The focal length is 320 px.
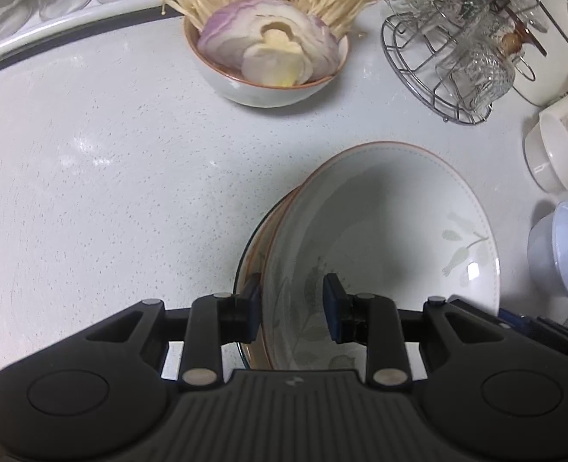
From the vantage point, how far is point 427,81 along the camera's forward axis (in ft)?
0.968

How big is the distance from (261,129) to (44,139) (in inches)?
7.07

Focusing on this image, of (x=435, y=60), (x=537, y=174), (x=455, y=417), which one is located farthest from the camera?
(x=537, y=174)

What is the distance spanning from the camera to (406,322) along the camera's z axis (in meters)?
0.099

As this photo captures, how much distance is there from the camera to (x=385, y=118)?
0.279 m

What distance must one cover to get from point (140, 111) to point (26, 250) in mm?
139

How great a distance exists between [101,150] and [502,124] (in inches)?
17.53

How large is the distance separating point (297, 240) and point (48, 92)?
24.4cm

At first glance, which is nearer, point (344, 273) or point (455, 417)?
point (455, 417)

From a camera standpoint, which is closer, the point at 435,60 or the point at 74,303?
the point at 74,303

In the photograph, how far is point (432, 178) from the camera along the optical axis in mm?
188

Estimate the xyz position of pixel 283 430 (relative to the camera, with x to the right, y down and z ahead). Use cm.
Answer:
(0.0, 3.5, 4.9)

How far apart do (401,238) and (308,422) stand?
6.94 inches

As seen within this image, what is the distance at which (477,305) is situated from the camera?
19.2cm

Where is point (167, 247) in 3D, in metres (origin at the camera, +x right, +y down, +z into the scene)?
(-0.079, 0.012, 0.209)

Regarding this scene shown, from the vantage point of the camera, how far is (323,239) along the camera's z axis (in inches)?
7.28

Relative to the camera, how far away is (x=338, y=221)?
0.189 metres

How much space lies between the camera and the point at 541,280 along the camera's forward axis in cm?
27.8

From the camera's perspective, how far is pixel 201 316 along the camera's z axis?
0.300ft

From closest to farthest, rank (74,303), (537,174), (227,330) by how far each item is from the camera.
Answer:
1. (227,330)
2. (74,303)
3. (537,174)

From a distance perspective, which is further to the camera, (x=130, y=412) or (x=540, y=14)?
(x=540, y=14)

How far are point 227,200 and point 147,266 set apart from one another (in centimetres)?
7.3

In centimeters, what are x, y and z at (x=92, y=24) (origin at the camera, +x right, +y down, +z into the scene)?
(-18.0, -18.4, 21.2)
